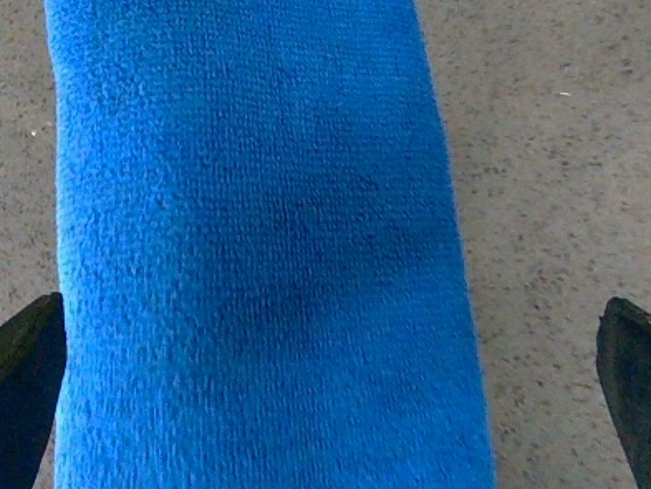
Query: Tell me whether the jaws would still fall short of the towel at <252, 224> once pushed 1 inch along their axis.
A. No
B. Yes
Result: B. Yes
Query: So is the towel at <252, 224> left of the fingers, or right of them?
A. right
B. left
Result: B. left
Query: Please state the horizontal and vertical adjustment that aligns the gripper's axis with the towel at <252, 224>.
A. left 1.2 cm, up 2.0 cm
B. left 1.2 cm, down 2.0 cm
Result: B. left 1.2 cm, down 2.0 cm
